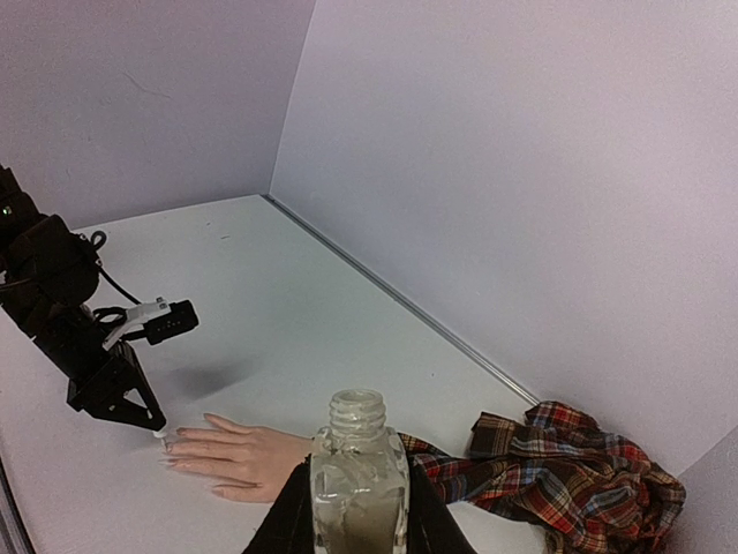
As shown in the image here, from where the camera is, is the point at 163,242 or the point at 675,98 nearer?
the point at 675,98

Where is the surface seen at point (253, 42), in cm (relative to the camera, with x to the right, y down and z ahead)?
(-23.5, -51.5, 74.2)

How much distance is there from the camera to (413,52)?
26.28 inches

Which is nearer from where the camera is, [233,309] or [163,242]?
[233,309]

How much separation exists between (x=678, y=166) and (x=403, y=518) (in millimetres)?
615

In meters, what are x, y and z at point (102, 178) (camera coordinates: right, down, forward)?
(-0.519, -0.200, 0.666)

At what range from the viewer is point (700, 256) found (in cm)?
43.8

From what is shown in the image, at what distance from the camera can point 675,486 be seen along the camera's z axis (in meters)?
0.396

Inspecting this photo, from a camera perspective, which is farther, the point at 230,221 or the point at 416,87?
the point at 230,221

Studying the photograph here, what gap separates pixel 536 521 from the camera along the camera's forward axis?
41.2cm

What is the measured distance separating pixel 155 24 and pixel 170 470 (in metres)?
0.729

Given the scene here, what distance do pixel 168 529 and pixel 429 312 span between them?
613mm

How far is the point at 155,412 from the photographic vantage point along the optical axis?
34.4cm

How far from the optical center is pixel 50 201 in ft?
1.958

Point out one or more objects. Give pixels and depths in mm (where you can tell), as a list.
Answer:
- open clear bottle (359,433)
- plaid shirt (577,462): 422 mm

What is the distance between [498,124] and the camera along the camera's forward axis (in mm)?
607

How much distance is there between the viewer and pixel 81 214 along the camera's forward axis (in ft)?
2.191

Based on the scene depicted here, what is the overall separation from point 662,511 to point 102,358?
2.319 ft
